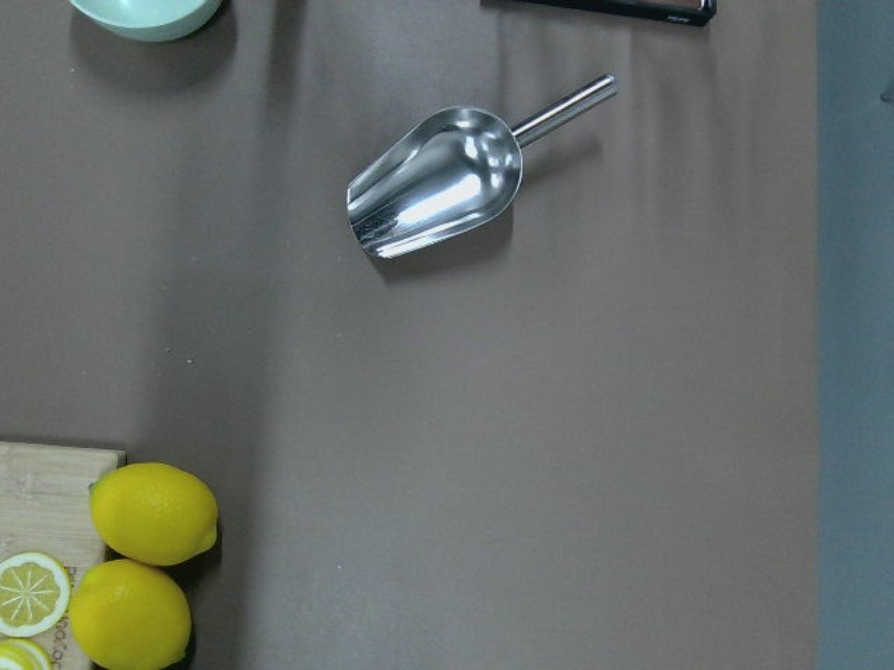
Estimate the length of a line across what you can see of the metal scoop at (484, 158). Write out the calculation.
Actual span ≈ 8.7 cm
Edge pixels: (462, 107), (506, 207)
Span in the image = √((506 − 462)² + (207 − 107)²) = 109 px
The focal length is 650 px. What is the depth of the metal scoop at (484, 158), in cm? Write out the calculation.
Depth = focal length × actual span ÷ span in the image = 650 × 8.7 ÷ 109 = 51.9 cm
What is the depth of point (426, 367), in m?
0.525
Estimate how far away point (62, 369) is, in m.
0.499
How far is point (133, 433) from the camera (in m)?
0.498
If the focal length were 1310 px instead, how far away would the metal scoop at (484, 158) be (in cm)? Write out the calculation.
Depth = focal length × actual span ÷ span in the image = 1310 × 8.7 ÷ 109 = 104.6 cm
